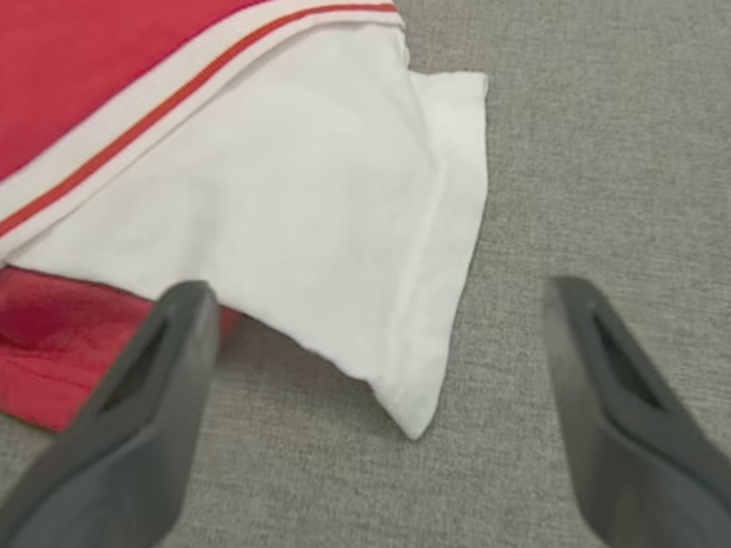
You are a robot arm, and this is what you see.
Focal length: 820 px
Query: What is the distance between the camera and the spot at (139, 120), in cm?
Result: About 22.8 cm
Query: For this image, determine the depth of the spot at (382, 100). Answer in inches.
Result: About 9.5 in
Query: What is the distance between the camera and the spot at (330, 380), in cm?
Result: About 21.6 cm
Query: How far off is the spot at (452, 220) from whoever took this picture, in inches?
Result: About 9.4 in
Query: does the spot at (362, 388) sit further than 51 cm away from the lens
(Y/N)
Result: N
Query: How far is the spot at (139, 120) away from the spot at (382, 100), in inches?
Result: About 2.8 in
